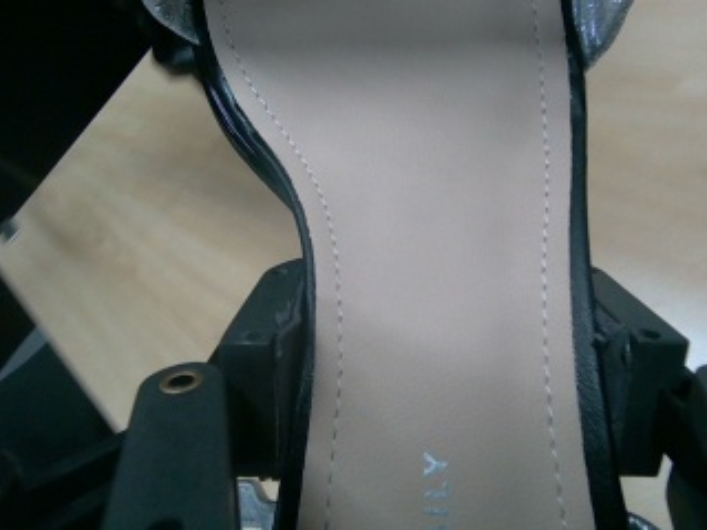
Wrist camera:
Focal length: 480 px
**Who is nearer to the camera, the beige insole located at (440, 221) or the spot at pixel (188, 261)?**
Comparing the beige insole located at (440, 221) with the spot at pixel (188, 261), the nearer to the camera is the beige insole located at (440, 221).

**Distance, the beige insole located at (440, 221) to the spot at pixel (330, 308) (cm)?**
A straight line from the beige insole located at (440, 221) to the spot at pixel (330, 308) would be 2.4 centimeters long.

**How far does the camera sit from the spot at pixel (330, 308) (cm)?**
Along the camera's viewing axis, the spot at pixel (330, 308) is 8.1 centimeters out.

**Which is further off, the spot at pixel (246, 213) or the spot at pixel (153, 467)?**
Of the spot at pixel (246, 213) and the spot at pixel (153, 467), the camera is farther from the spot at pixel (246, 213).

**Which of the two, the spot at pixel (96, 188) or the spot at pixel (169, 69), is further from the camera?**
Measured from the camera, the farther of the spot at pixel (96, 188) and the spot at pixel (169, 69) is the spot at pixel (96, 188).

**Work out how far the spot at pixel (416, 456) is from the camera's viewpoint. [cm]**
In this image, the depth of the spot at pixel (416, 456) is roughly 7.1 centimeters.

